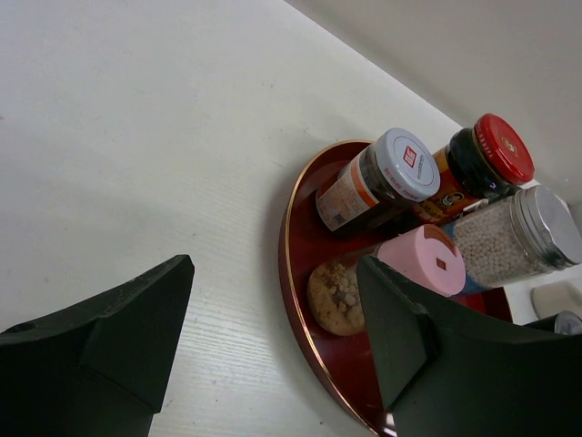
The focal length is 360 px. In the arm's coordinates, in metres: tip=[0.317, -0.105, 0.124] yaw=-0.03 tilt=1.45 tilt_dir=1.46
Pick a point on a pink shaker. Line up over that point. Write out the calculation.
Pink shaker: pixel (423, 259)
Going straight down, the gripper lands at: (184, 323)
Gap right in the picture ≈ 0.101 m
Gap up in the picture ≈ 0.026 m
Picture right, in the arm's axes = (cos(yaw), sin(yaw)) = (cos(-0.03), sin(-0.03)) = (1.000, -0.030)
Picture up, in the arm's axes = (-sin(yaw), cos(yaw)) = (0.030, 1.000)
Move = gap right × picture right + gap up × picture up = 0.101 × (1.000, -0.030) + 0.026 × (0.030, 1.000) = (0.102, 0.023) m
New position = tip + move = (0.317, -0.105) + (0.102, 0.023) = (0.419, -0.082) m
Distance to move = √(0.102² + 0.023²) = 0.105 m
Lined up already (within 0.02 m)? 0.105 ≥ 0.02, so no
